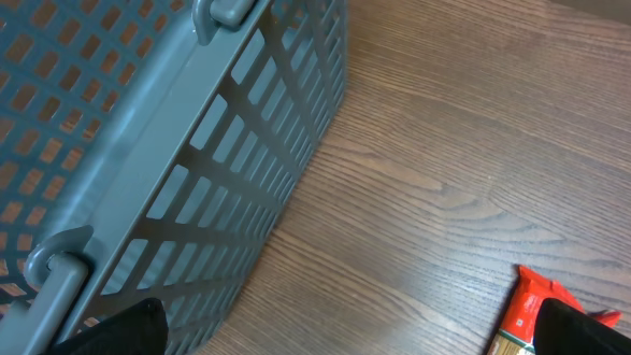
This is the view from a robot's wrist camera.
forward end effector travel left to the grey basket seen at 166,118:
65 millimeters.
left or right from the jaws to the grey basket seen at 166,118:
Left.
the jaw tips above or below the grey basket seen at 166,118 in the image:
Below.
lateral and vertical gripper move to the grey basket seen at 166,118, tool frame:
Left: 70 millimeters and up: 39 millimeters.
